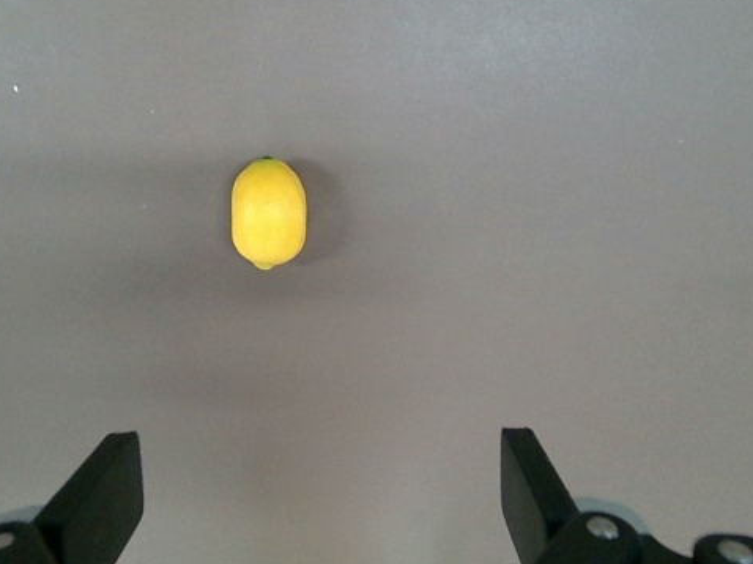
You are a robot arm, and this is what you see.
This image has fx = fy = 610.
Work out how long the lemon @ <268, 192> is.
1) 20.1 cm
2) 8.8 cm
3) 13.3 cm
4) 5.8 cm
2
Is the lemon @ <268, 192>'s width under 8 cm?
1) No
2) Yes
2
